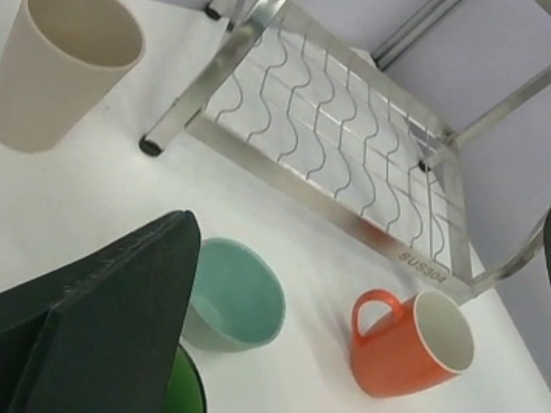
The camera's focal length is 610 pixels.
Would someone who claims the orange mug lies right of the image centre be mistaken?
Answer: no
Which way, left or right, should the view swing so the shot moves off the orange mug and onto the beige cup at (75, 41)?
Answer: left
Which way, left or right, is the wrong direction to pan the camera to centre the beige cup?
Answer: right
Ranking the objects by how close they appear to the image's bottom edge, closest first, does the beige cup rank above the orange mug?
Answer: no
